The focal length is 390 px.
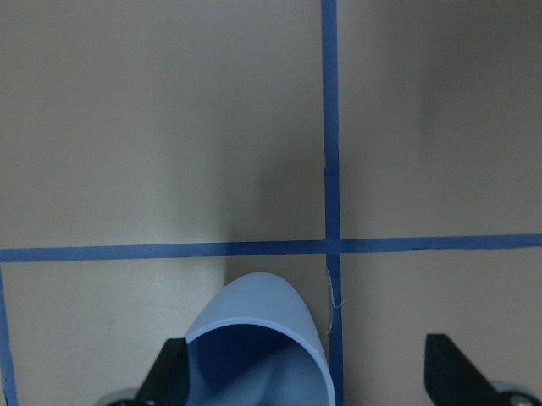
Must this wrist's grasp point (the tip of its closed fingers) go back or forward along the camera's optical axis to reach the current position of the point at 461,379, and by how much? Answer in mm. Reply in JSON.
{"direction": "back", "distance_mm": 45}

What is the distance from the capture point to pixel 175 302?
0.913 feet

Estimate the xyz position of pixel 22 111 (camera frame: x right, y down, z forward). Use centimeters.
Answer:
(-16.8, -6.3, 26.2)

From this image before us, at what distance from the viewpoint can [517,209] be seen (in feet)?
0.859

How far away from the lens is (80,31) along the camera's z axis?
253 millimetres

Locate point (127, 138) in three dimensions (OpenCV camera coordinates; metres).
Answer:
(-0.097, -0.044, 0.262)

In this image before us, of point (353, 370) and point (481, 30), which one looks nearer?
point (481, 30)

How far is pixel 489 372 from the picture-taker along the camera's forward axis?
0.278 m

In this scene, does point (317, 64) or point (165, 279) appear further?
point (165, 279)

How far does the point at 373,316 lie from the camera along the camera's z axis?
0.904 feet

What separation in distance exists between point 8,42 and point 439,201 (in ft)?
0.997

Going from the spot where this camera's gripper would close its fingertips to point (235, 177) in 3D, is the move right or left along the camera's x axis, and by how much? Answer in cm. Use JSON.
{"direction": "left", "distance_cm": 3.8}

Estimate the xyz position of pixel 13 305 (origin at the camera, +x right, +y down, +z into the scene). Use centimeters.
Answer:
(-18.8, 7.3, 28.3)

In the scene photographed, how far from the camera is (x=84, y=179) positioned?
0.267m

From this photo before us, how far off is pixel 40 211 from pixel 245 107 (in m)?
0.159

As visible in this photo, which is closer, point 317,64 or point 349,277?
point 317,64

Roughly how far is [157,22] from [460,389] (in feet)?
0.834

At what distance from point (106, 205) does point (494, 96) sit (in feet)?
0.873

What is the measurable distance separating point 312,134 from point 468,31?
0.381ft

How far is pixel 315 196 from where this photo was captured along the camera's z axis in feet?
0.865

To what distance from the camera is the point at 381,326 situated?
0.276 metres

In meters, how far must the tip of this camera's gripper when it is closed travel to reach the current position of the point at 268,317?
0.019

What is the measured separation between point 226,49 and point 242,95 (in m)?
0.030

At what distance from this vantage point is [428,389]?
0.142m

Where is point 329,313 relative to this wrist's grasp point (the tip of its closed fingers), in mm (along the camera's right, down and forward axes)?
(27, 19, 116)
